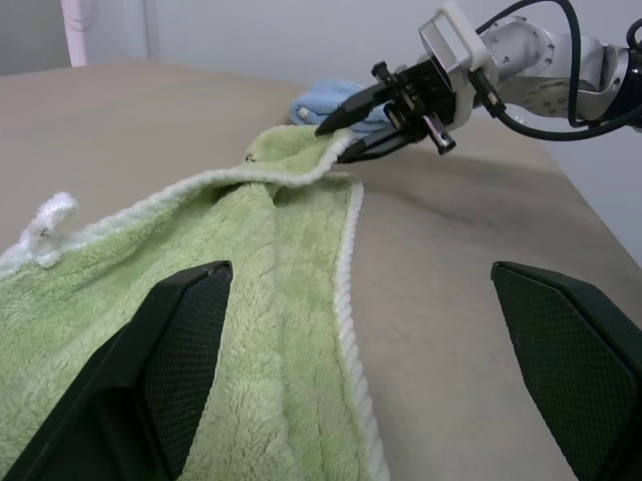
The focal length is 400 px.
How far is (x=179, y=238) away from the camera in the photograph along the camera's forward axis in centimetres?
22.5

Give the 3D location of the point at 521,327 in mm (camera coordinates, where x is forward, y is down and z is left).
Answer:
(90, 19, -45)

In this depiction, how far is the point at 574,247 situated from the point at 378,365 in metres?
0.212

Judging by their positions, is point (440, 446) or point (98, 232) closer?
point (440, 446)

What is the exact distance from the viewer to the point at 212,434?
0.128 metres

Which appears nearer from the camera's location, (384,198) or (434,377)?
(434,377)

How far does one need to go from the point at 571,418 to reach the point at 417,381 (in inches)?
4.20

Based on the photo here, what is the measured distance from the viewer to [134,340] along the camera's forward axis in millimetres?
64

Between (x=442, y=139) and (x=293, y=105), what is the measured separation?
0.213 m

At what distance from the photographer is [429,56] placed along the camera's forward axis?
0.903 ft

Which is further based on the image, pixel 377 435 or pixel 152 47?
pixel 152 47

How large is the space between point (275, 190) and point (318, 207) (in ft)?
0.110

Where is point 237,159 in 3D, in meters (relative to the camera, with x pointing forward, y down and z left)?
(0.354, -0.074, 0.076)

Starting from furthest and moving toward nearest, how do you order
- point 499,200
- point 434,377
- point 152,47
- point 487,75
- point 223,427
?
point 152,47
point 499,200
point 487,75
point 434,377
point 223,427

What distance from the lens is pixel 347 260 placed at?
0.780ft

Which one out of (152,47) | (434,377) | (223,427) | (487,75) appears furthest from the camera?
(152,47)

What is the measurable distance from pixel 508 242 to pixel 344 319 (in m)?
0.163

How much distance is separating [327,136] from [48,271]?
214 mm

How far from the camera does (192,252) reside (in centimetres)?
20.9

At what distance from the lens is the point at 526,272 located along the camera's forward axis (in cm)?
8.9

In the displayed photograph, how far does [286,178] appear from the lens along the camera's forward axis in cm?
27.7

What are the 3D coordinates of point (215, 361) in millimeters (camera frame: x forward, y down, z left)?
(92, 27, 25)

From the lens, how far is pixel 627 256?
0.299 m
